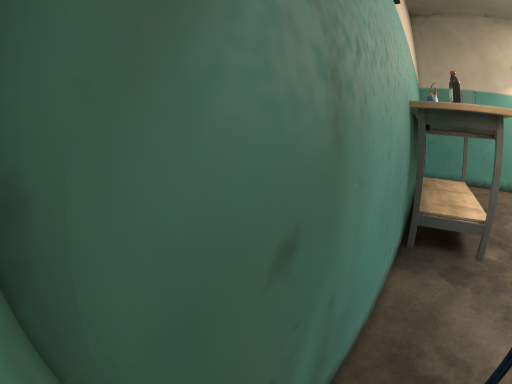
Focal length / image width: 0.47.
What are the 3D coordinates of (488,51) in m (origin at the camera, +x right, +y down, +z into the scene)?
(3.432, -2.074, 1.932)

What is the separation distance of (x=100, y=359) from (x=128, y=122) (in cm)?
11.7

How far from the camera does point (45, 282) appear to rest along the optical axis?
0.219ft

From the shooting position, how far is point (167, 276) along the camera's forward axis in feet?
0.378

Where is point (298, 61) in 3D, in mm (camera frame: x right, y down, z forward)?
(37, -112, 185)

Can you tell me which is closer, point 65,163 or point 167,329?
point 65,163

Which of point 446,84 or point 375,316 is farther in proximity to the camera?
point 446,84

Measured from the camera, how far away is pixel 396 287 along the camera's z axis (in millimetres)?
965

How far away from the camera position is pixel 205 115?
0.122 meters

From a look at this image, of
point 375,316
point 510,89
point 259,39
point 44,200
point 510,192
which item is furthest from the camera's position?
point 510,192

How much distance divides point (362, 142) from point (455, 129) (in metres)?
1.222

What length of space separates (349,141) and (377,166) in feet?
0.669

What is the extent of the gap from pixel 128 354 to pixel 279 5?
0.860 feet

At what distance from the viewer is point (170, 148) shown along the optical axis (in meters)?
0.109

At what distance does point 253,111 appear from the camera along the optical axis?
15.1 cm

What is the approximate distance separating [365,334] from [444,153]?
3.433 m

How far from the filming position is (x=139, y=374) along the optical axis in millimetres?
101

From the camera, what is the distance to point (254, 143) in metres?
0.155

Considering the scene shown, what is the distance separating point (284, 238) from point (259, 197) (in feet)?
0.172

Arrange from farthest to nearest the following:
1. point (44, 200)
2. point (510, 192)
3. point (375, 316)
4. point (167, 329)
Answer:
point (510, 192) → point (375, 316) → point (167, 329) → point (44, 200)

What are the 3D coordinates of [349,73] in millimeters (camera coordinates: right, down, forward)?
(127, -161, 286)

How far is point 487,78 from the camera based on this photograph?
2.090 metres

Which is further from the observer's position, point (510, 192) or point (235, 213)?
point (510, 192)
